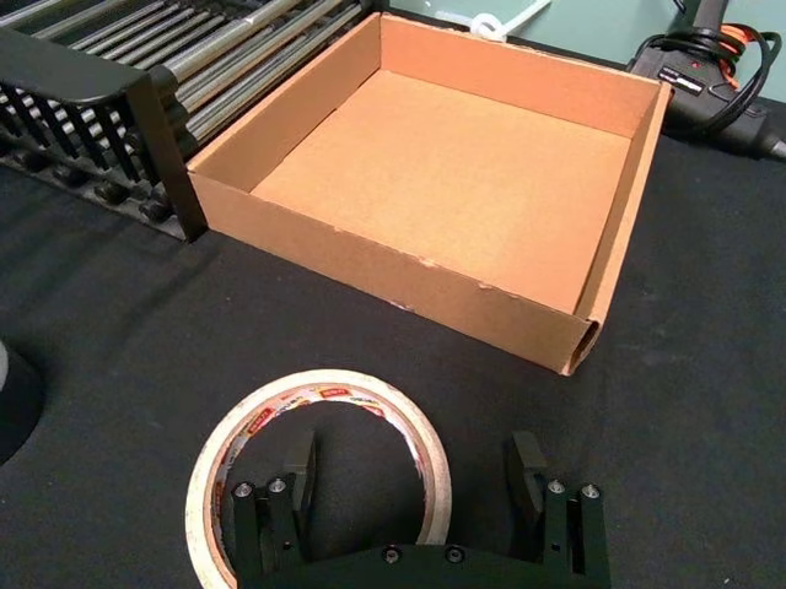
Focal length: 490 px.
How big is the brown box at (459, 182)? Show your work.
True span ≈ 19.8 cm
Edge pixels: (241, 117), (628, 233)
Apparent span = sqrt((628 - 241)^2 + (233 - 117)^2) = 404 px
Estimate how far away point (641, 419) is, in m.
0.194
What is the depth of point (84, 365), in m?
0.209
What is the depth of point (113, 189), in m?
0.258
